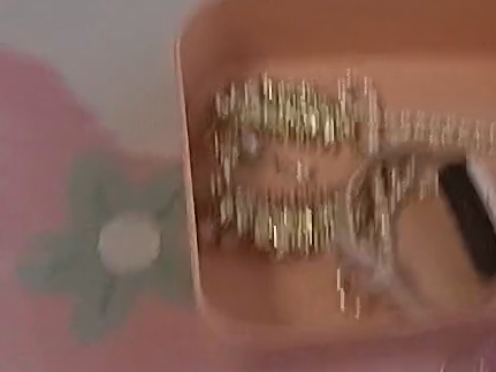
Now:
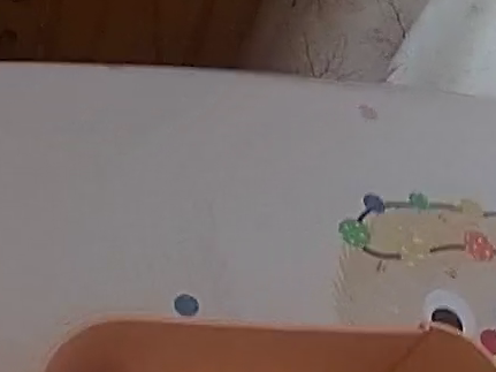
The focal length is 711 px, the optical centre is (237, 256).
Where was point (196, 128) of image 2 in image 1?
out of view
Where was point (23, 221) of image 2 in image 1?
out of view
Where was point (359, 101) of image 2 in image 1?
out of view
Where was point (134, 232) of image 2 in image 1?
out of view
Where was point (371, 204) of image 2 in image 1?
out of view
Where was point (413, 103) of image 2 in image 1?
out of view
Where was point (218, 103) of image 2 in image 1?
out of view
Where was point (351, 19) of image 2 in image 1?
out of view
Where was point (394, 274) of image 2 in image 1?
out of view
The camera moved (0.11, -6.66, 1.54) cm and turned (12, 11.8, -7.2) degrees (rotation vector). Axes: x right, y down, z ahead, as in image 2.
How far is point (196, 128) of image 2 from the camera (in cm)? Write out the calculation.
In image 1: out of view, so can't triangulate
Depth: about 36.2 cm
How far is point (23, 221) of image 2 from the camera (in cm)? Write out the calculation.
In image 1: out of view, so can't triangulate
Depth: about 30.0 cm
